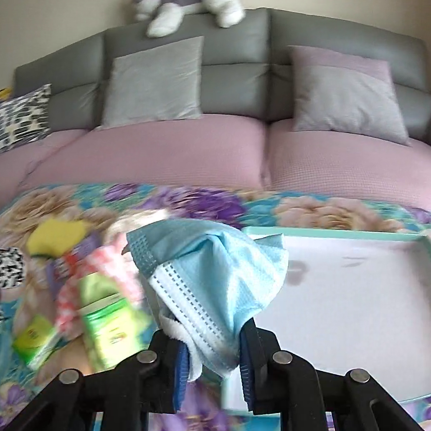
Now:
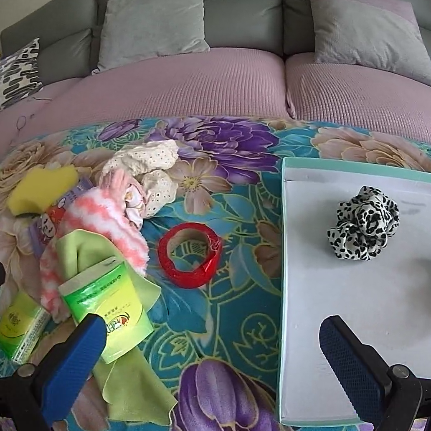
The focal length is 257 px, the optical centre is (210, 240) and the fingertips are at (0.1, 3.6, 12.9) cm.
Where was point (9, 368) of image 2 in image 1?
[22, 373]
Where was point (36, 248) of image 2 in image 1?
[51, 284]
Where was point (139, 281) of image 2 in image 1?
[134, 312]
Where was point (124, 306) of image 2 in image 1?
[122, 328]
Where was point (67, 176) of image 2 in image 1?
[79, 230]
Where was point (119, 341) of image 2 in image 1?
[116, 353]
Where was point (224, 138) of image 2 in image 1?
[205, 208]
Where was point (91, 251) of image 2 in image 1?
[103, 288]
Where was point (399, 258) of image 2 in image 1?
[337, 301]
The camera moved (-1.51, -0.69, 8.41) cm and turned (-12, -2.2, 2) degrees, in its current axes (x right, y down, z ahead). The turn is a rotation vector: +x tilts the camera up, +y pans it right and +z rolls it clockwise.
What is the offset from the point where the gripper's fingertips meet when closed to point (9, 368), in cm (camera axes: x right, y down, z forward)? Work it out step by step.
In image 1: (22, 373)
Lens distortion: too large to triangulate
Depth by eye ≈ 16.9 cm
Right of the camera ≈ -19.7 cm
Down from the camera ≈ 12.5 cm
From the fingertips = (right, down, depth) - fingertips = (-19.7, 12.5, 16.9) - (0.1, 3.6, 12.9) = (-19.8, 8.9, 4.0) cm
Is that point where the fingertips would close? no
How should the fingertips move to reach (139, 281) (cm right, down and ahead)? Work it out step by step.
In image 1: (134, 312)
Lens distortion: too large to triangulate
Depth by eye ≈ 17.8 cm
Right of the camera ≈ -5.1 cm
Down from the camera ≈ 2.9 cm
From the fingertips = (right, down, depth) - fingertips = (-5.1, 2.9, 17.8) - (0.1, 3.6, 12.9) = (-5.2, -0.7, 4.9) cm
Is that point where the fingertips would close? no
